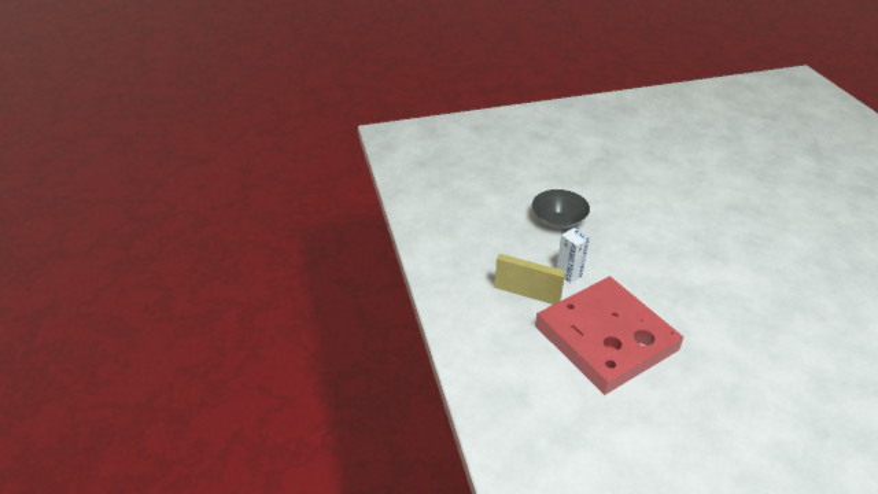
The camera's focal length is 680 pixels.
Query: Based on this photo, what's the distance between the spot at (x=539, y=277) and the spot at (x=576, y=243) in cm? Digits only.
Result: 7.4
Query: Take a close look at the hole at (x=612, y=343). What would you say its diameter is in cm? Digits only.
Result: 2.5
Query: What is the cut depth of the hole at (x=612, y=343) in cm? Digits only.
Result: 2.0
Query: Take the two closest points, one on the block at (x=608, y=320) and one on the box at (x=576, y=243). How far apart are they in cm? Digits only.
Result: 3.8
